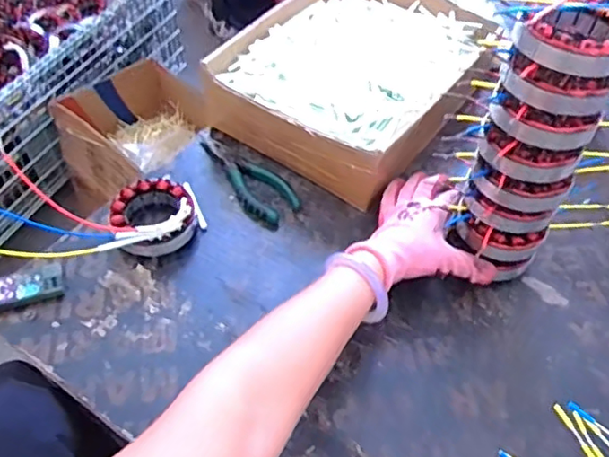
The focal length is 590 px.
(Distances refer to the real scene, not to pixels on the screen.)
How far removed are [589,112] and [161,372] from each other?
0.417 metres

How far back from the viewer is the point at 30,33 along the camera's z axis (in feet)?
4.132

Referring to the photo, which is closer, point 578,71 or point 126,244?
point 578,71

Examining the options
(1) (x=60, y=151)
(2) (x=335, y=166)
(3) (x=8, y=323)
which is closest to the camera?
(3) (x=8, y=323)

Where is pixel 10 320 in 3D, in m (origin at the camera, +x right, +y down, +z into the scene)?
(-0.273, 0.085, 0.549)

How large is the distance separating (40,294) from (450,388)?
0.393 metres

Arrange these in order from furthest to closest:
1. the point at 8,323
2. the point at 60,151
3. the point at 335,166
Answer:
the point at 60,151, the point at 335,166, the point at 8,323

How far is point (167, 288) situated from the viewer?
58.1 centimetres

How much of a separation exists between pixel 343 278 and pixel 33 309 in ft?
0.975

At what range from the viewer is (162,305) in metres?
0.569

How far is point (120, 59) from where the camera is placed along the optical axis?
4.337ft

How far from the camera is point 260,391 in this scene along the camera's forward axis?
0.383 meters

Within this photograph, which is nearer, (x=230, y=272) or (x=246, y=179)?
(x=230, y=272)

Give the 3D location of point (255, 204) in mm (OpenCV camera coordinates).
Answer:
(-54, -26, 641)

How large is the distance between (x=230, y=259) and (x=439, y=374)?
0.234 m

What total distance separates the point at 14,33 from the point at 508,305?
3.756 ft

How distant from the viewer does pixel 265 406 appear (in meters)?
0.381

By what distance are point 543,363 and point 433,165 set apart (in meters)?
0.268

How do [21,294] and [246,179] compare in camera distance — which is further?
[246,179]

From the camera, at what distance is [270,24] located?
0.702 metres

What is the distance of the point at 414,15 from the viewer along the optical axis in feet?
2.586

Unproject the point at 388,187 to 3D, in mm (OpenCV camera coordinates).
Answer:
(92, -45, 640)

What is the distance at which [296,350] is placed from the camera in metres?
0.421
